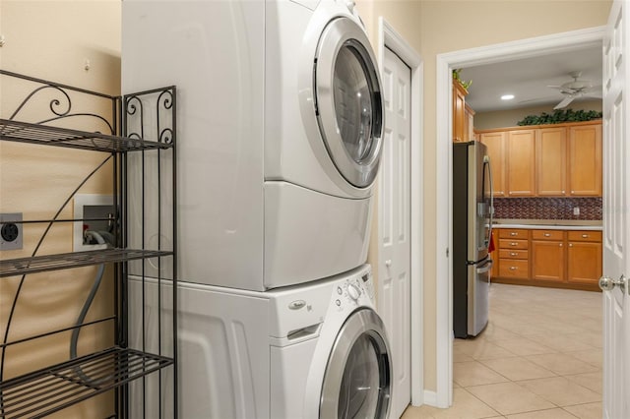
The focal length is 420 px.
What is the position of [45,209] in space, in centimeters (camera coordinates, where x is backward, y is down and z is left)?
(-124, 0, 79)

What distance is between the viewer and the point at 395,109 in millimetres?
2414

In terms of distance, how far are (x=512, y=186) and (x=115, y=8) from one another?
6.65 meters

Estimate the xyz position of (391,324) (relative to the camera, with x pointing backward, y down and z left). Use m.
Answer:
(-2.34, 0.63, -0.42)

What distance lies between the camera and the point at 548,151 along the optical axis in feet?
21.6

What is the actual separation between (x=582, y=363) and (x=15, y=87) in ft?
13.4

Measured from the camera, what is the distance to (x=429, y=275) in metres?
2.72

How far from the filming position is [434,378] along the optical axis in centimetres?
270

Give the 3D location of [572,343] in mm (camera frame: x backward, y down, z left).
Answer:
(-3936, 1245, -2385)

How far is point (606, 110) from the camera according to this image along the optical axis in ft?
6.67

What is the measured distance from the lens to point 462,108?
4.00 meters

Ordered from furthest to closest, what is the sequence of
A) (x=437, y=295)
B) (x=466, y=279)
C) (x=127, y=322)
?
(x=466, y=279)
(x=437, y=295)
(x=127, y=322)

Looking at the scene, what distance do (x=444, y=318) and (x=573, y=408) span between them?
977mm

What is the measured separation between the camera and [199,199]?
122cm

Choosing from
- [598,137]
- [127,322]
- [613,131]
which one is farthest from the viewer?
[598,137]

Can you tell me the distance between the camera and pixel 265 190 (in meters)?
1.08

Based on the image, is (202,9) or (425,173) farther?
(425,173)

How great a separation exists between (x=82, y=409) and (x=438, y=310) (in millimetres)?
2030

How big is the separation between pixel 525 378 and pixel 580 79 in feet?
13.7

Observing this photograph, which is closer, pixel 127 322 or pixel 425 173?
pixel 127 322

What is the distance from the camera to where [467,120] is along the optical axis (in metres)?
4.53

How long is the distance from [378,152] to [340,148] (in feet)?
0.92

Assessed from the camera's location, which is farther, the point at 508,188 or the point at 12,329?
the point at 508,188
